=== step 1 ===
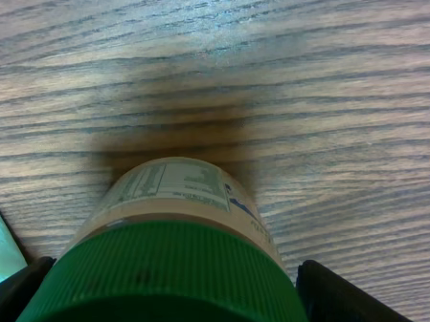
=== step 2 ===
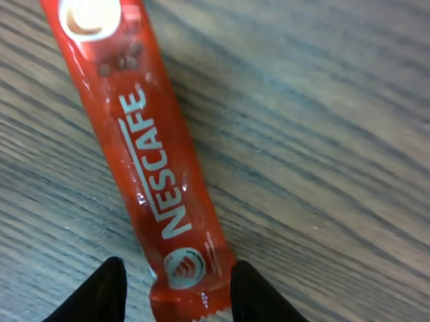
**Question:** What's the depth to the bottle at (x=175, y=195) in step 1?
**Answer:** 8.5 cm.

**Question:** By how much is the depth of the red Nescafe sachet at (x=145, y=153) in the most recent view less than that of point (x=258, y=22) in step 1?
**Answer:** 2.6 cm.

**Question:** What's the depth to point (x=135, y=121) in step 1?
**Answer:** 12.2 cm.

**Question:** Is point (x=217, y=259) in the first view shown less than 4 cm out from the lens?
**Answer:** No.

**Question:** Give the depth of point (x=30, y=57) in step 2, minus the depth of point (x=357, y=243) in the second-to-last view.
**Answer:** -4.5 cm.

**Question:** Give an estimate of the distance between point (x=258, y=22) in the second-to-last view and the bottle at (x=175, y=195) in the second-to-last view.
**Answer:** 7.3 cm.

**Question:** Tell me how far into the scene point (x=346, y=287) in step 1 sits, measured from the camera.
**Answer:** 7.7 cm.

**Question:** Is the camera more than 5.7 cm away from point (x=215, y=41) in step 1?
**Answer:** Yes.

